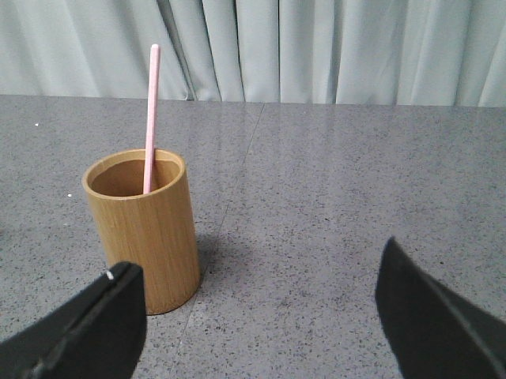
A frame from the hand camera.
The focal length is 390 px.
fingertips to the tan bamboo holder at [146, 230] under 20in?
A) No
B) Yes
B
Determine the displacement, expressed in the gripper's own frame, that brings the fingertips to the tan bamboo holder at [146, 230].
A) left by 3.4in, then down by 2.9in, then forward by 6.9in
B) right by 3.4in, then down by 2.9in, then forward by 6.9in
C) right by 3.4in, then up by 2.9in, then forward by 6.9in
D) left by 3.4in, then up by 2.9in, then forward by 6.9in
A
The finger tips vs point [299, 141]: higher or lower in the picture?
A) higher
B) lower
B
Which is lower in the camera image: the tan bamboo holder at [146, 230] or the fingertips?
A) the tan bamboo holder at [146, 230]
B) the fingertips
B
